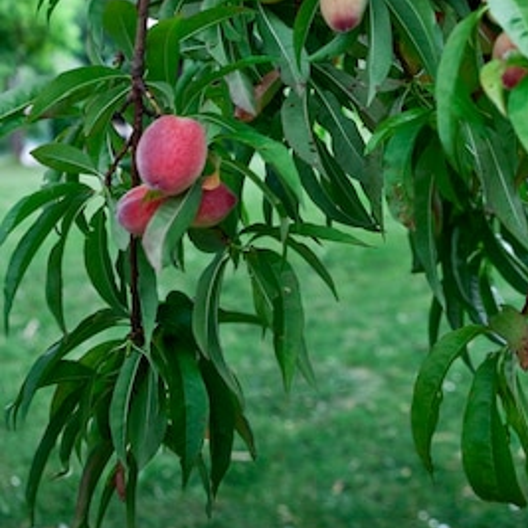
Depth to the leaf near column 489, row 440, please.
approx. 161 centimeters

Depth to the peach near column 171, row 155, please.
approx. 158 centimeters

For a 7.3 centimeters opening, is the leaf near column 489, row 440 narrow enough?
yes

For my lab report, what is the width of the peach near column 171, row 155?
approx. 6 centimeters

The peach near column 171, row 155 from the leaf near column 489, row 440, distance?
approx. 33 centimeters

